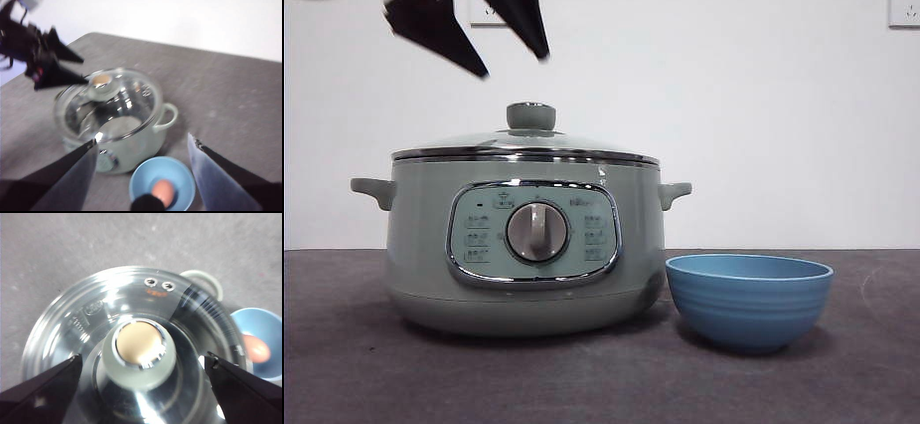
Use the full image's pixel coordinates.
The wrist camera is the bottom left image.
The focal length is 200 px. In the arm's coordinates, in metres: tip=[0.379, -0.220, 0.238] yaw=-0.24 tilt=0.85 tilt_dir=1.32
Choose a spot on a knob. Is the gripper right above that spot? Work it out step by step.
Knob: at (139, 351)
Where the gripper would land: (144, 371)
Error right in the image ~ -0.005 m
Error up in the image ~ 0.014 m
Image right, in the arm's axes = (cos(yaw), sin(yaw)) = (cos(-0.24), sin(-0.24)) = (0.971, -0.238)
Image up, in the arm's axes = (-sin(yaw), cos(yaw)) = (0.238, 0.971)
Move = error right * image right + error up * image up = -0.005 * (0.971, -0.238) + 0.014 * (0.238, 0.971) = (-0.002, 0.015) m
Goal = tip + move = (0.379, -0.220) + (-0.002, 0.015) = (0.377, -0.205) m
Distance to move = sqrt((-0.002)**2 + 0.015**2) = 0.015 m
Lined up (within 0.02 m)? 0.015 < 0.02, so yes
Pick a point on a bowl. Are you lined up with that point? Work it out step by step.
Bowl: at (269, 323)
Where the gripper would land: (144, 371)
Error right in the image ~ 0.212 m
Error up in the image ~ 0.114 m
Image right, in the arm's axes = (cos(yaw), sin(yaw)) = (cos(-0.24), sin(-0.24)) = (0.971, -0.238)
Image up, in the arm's axes = (-sin(yaw), cos(yaw)) = (0.238, 0.971)
Move = error right * image right + error up * image up = 0.212 * (0.971, -0.238) + 0.114 * (0.238, 0.971) = (0.233, 0.060) m
Goal = tip + move = (0.379, -0.220) + (0.233, 0.060) = (0.612, -0.160) m
Distance to move = sqrt(0.233**2 + 0.060**2) = 0.241 m
Lined up (within 0.02 m)? 0.241 >= 0.02, so no
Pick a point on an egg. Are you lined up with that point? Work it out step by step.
Egg: at (257, 349)
Where the gripper would land: (144, 371)
Error right in the image ~ 0.183 m
Error up in the image ~ 0.071 m
Image right, in the arm's axes = (cos(yaw), sin(yaw)) = (cos(-0.24), sin(-0.24)) = (0.971, -0.238)
Image up, in the arm's axes = (-sin(yaw), cos(yaw)) = (0.238, 0.971)
Move = error right * image right + error up * image up = 0.183 * (0.971, -0.238) + 0.071 * (0.238, 0.971) = (0.195, 0.025) m
Goal = tip + move = (0.379, -0.220) + (0.195, 0.025) = (0.574, -0.195) m
Distance to move = sqrt(0.195**2 + 0.025**2) = 0.197 m
Lined up (within 0.02 m)? 0.197 >= 0.02, so no
